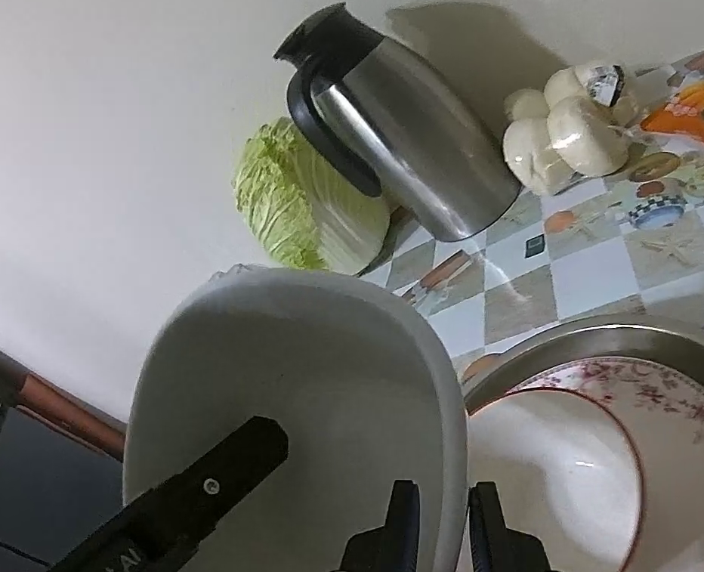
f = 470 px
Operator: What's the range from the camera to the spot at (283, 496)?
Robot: 5.7 inches
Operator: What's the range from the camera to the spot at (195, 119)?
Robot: 23.7 inches
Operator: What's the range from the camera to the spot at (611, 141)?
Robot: 13.7 inches
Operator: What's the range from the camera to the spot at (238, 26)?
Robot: 19.6 inches
